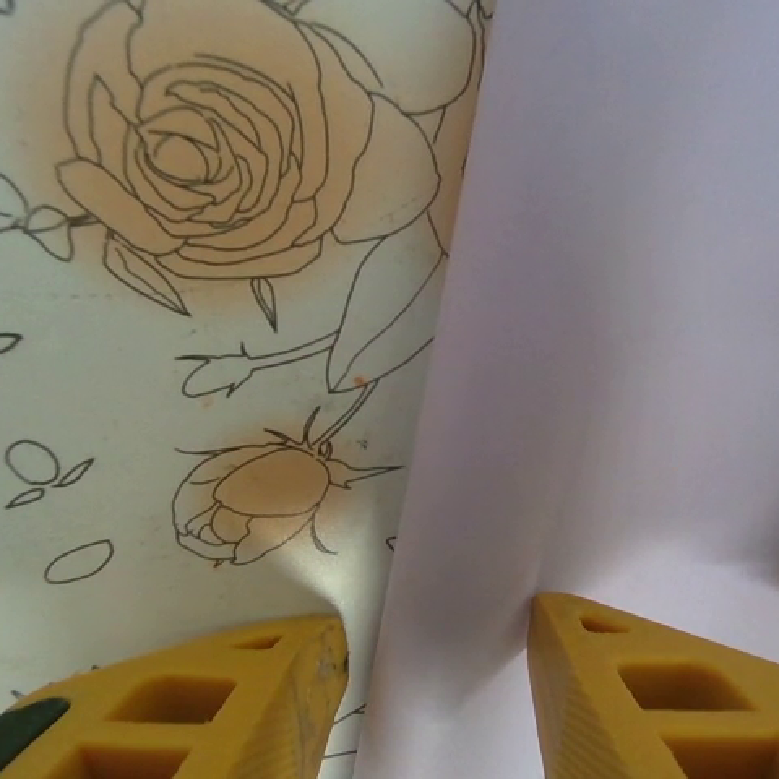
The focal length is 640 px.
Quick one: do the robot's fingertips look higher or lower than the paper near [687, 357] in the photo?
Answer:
In the photo, the robot's fingertips appear lower than the paper near [687, 357].
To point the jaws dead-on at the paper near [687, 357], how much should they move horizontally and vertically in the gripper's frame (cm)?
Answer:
Move the gripper 3.5 centimeters right and 3.9 centimeters up.
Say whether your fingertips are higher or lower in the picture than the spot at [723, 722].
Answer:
In the picture, the fingertips appear higher than the spot at [723, 722].
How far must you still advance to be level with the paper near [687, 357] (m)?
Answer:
0.011 meters or so.
